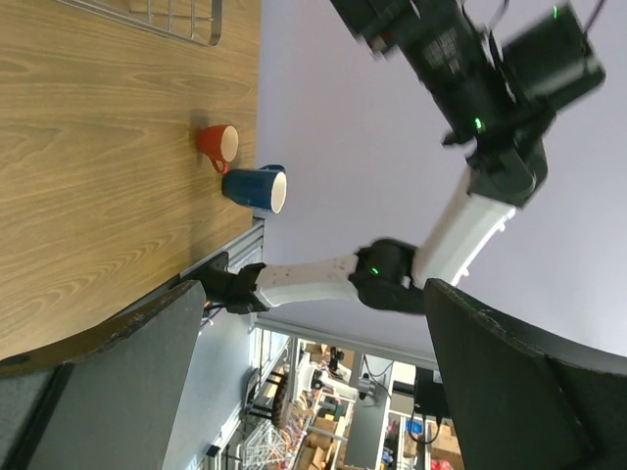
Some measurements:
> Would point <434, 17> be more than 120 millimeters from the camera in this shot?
Yes.
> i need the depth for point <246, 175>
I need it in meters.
Maybe 0.761 meters.
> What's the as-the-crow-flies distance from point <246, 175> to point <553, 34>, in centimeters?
About 56.6 centimeters, straight-line.
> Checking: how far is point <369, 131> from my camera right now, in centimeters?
Roughly 87.8 centimeters from the viewpoint.
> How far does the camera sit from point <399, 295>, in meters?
It's 0.544 meters away.
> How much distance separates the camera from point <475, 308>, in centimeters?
About 10.6 centimeters.
